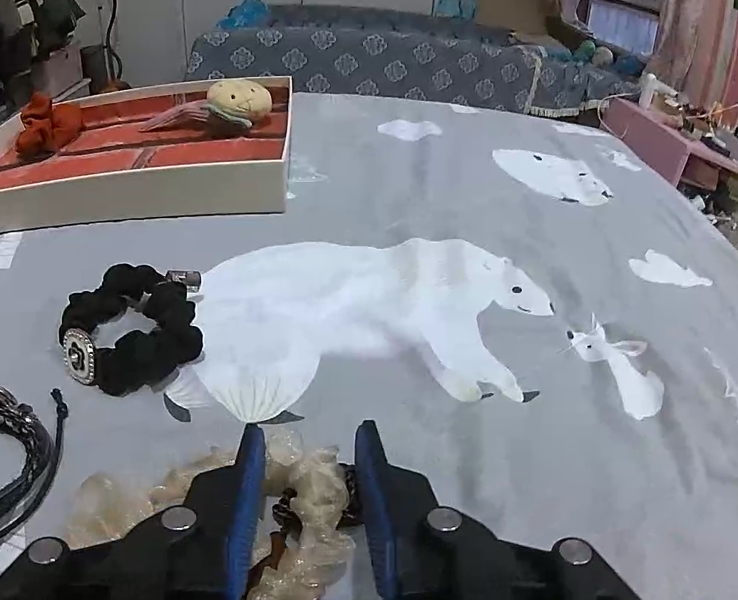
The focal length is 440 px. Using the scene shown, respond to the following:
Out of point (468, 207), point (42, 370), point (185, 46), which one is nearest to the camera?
point (42, 370)

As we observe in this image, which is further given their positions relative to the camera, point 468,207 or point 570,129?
point 570,129

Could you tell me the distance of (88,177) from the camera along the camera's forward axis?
0.741 ft

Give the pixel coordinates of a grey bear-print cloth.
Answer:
(520, 246)

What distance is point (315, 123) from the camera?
0.399 m

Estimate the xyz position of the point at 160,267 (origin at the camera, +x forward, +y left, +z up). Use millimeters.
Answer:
(216, 110, 18)

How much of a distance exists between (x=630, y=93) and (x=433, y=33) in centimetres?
165.9

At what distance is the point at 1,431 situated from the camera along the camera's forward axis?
5.00 inches

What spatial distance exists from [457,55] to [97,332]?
64.60 inches

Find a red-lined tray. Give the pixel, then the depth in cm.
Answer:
(106, 210), 24.3 cm

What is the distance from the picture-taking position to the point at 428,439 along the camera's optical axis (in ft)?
0.502

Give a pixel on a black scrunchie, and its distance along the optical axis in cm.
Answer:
(135, 339), 15.3 cm

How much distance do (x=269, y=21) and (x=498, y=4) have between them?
1.905m

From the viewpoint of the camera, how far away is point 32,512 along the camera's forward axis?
10.6cm

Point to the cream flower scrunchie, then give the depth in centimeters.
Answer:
(306, 546), 9.2 centimeters

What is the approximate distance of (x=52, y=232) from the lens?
0.238m

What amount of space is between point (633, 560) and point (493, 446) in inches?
2.87

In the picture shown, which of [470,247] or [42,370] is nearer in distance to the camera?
[42,370]

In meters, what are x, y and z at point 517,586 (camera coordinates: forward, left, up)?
(0.062, -0.028, -0.048)

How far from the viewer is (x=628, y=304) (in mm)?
226

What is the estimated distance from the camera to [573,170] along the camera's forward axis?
0.368 m
